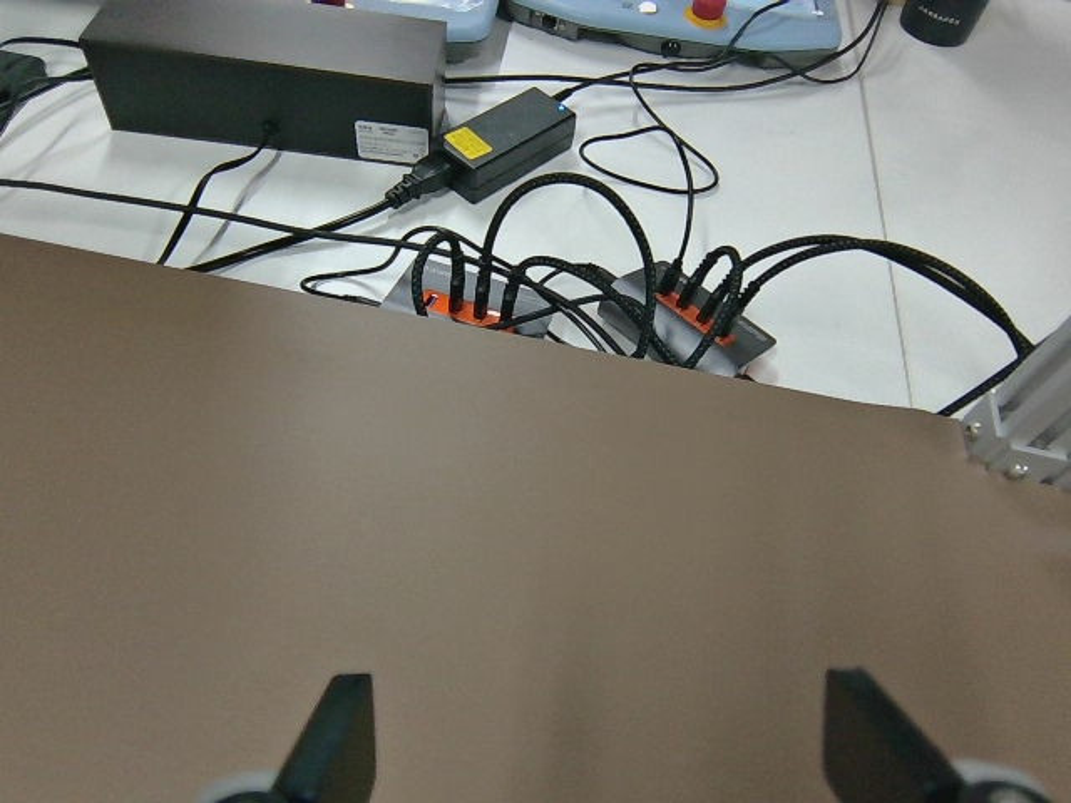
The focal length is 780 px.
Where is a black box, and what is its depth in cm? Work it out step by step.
Position in the image: (266, 77)
Edges: (83, 49), (441, 94)
Size in the image = sqrt((441 - 83)^2 + (94 - 49)^2) = 361 px
Actual size ≈ 22.0 cm
Depth = focal length * actual size / size in the image = 780 * 22.0 / 361 = 47.5 cm
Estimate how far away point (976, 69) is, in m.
0.728
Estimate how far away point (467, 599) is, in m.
0.300
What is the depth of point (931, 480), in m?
0.363
